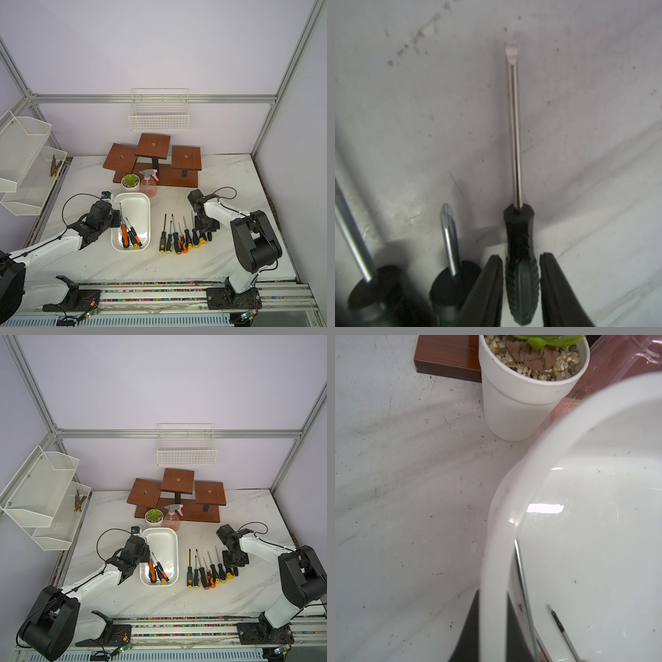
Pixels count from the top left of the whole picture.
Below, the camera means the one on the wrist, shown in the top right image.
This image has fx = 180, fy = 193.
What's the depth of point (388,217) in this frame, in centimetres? About 9.3 centimetres from the camera.
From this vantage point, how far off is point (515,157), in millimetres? 90 millimetres.
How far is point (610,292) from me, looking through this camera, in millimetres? Somewhere near 142 millimetres.
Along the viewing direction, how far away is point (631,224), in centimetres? Close to 12.0 centimetres.
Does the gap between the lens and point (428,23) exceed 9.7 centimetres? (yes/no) no
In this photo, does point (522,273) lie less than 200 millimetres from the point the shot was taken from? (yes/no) yes
